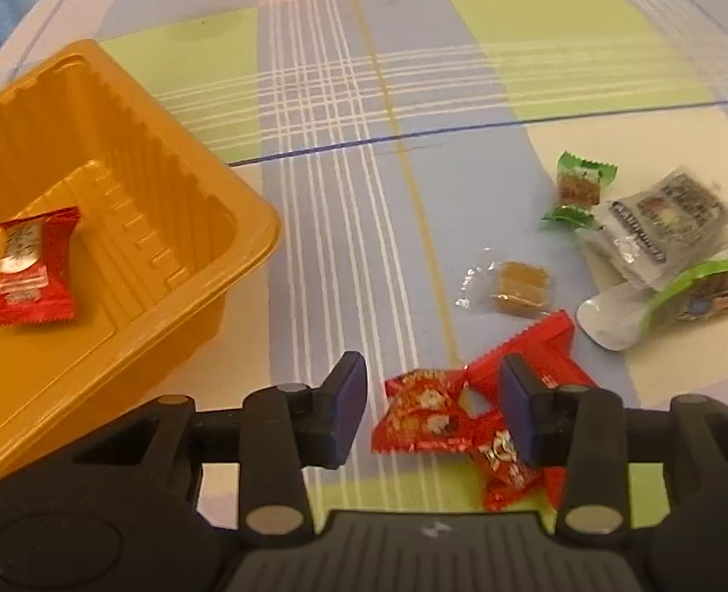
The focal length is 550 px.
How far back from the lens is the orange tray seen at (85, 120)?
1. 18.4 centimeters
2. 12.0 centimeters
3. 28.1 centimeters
3
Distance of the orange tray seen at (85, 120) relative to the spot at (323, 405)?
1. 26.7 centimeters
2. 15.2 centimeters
1
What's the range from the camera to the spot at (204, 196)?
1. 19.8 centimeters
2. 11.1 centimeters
1
